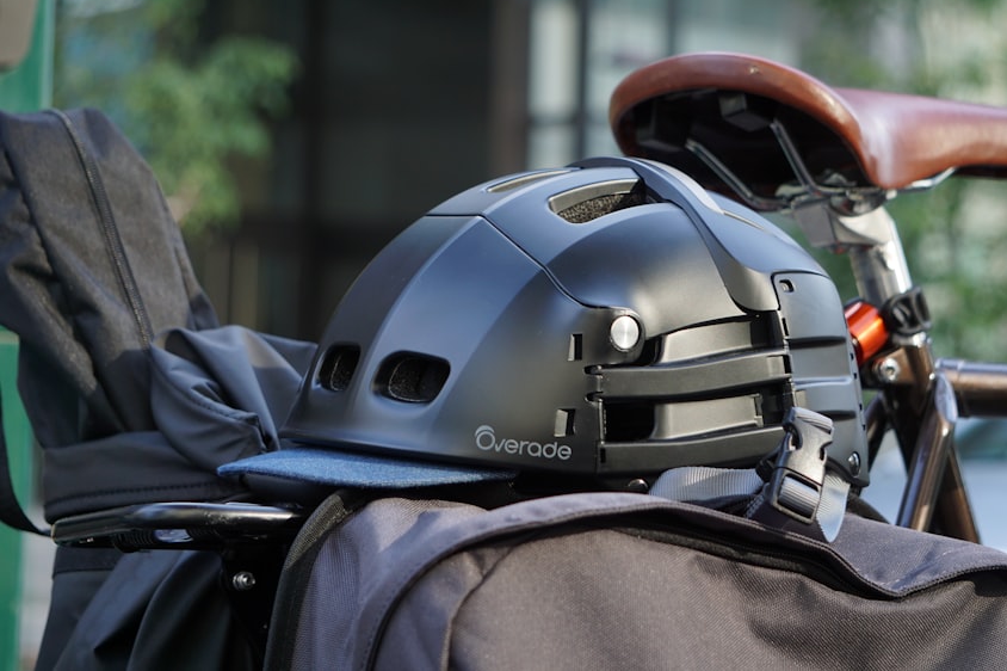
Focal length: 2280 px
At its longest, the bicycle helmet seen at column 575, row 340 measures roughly 30cm.
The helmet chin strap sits 101cm from the camera.
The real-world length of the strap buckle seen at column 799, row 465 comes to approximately 5cm.
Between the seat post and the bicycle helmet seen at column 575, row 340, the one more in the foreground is the bicycle helmet.
